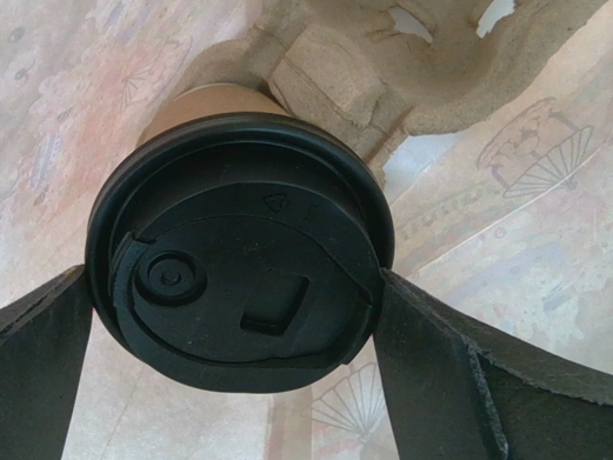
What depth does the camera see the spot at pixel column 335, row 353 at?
14.6 cm

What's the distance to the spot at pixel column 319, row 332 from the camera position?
14.3 cm

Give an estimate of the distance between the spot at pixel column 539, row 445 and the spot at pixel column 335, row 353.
7.7 cm

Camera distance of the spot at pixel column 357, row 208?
13.7 cm

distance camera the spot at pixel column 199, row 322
13.4 cm

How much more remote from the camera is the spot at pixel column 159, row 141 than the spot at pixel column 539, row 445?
5.2 cm

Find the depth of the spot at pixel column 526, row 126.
22.4 cm

